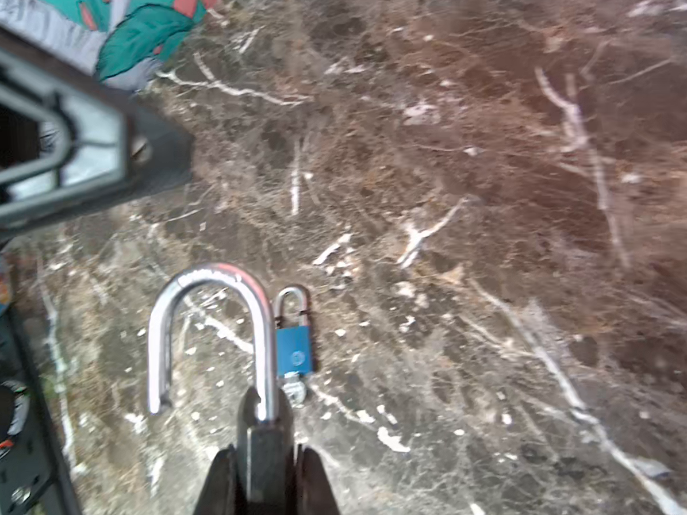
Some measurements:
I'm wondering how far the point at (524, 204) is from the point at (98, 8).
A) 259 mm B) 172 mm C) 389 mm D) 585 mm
D
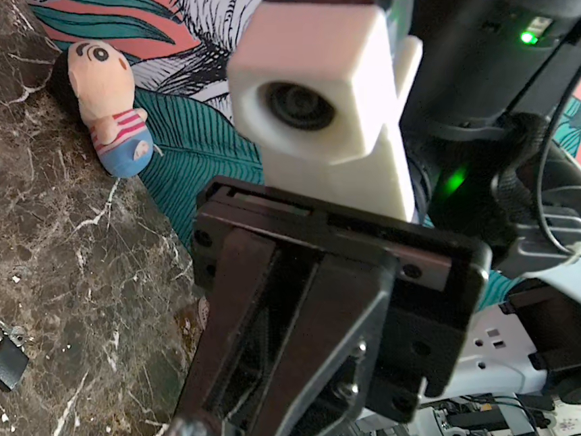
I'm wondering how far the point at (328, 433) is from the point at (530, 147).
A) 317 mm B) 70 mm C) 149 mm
C
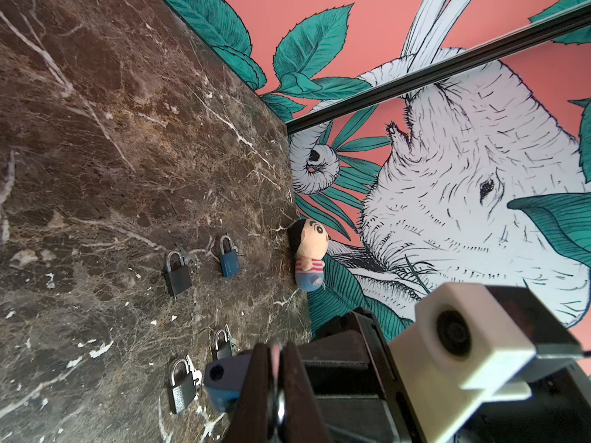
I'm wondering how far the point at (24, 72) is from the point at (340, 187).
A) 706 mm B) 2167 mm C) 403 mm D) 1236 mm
A
